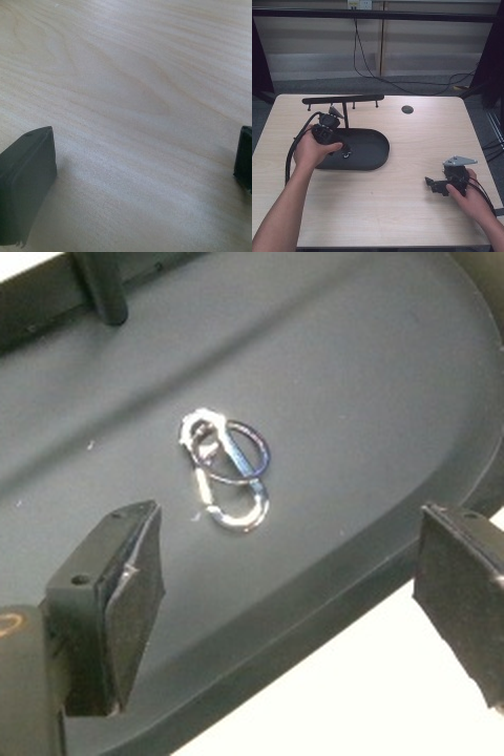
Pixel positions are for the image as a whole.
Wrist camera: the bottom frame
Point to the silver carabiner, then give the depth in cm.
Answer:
(231,473), 17.8 cm

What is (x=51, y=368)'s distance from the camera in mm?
170

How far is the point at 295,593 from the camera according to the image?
0.179 m

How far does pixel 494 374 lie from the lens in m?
0.203

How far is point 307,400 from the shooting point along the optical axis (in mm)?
186

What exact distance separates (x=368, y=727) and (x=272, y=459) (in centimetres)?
11.3

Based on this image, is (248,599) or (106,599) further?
(248,599)

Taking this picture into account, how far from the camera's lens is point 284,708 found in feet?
0.575

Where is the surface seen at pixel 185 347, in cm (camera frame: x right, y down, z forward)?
(-2.6, -6.2, 17.9)

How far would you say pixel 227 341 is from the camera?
183mm

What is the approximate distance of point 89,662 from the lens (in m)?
0.070

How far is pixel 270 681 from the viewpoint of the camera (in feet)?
0.513

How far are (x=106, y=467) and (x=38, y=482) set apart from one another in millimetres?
25

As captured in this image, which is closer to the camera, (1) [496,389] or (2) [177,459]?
(2) [177,459]

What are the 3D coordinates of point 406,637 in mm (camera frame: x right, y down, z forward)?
(63, 55, 187)

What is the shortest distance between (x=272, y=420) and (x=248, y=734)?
0.121 metres

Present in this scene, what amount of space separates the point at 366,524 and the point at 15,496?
13.5 centimetres

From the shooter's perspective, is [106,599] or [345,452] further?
[345,452]
